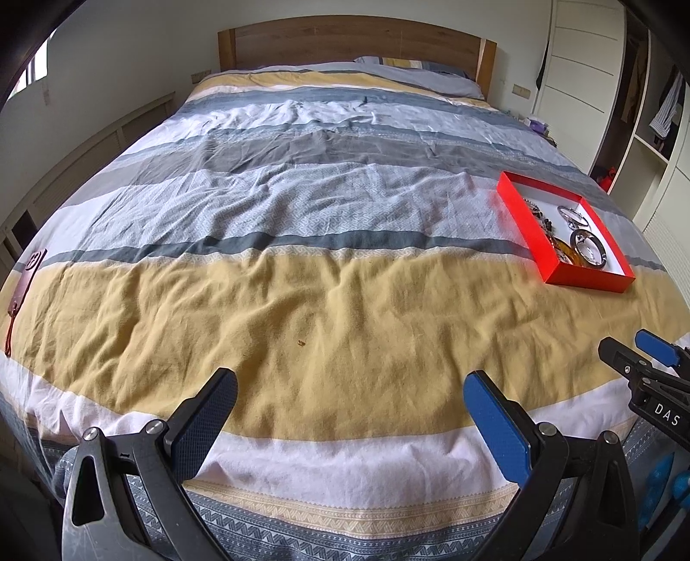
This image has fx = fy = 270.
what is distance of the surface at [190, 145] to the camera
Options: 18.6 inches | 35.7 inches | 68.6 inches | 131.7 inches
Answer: 18.6 inches
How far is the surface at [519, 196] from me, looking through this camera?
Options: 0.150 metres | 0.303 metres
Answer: 0.303 metres
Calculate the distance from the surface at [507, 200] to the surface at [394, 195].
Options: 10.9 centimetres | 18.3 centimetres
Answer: 18.3 centimetres
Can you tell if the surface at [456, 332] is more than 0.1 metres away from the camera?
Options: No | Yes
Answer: Yes
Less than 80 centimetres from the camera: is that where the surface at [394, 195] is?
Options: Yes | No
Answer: Yes
